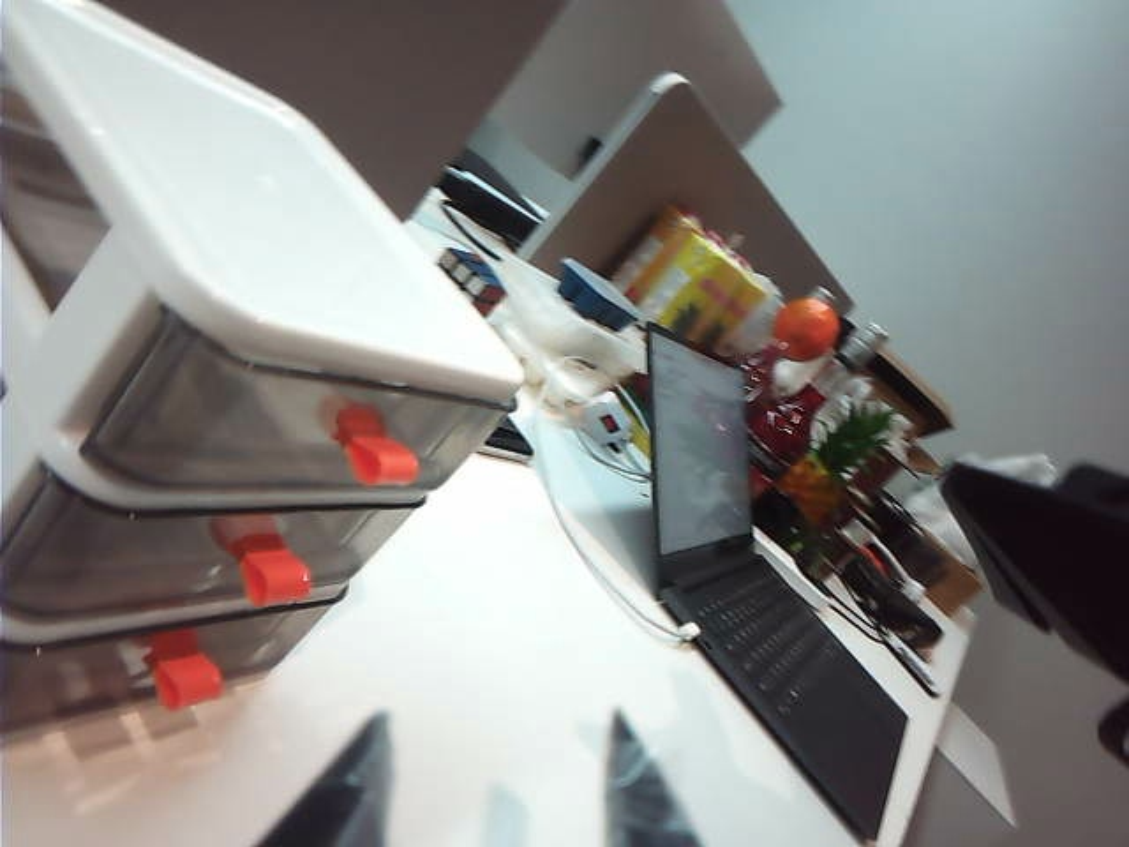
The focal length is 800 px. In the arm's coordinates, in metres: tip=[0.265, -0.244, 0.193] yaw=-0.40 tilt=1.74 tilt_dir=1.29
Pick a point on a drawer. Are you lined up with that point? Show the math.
Drawer: at (182, 666)
Spot straight below the gripper: below the picture
Gap right in the picture ≈ -0.042 m
Gap up in the picture ≈ 0.133 m
Picture right, in the arm's axes = (cos(yaw), sin(yaw)) = (cos(-0.40), sin(-0.40)) = (0.921, -0.389)
Picture up, in the arm's axes = (-sin(yaw), cos(yaw)) = (0.389, 0.921)
Move = gap right * picture right + gap up * picture up = -0.042 * (0.921, -0.389) + 0.133 * (0.389, 0.921) = (0.013, 0.139) m
Target = tip + move = (0.265, -0.244) + (0.013, 0.139) = (0.278, -0.105) m
Distance to move = sqrt(0.013^2 + 0.139^2) = 0.140 m
Lined up (within 0.02 m)? 0.140 >= 0.02, so no
